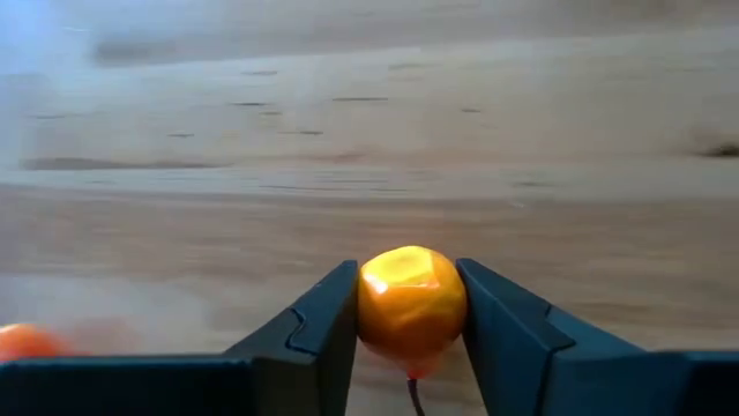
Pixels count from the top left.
Query: Does a 5 centimeters opening suffice to grasp the orange fruit located at 411,287 across its width? Answer in JSON.
Result: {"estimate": true}
Query: What's the distance to the orange fruit located at 411,287 from the camera position? Answer in centimetres. Answer in JSON.
Result: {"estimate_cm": 8.6}
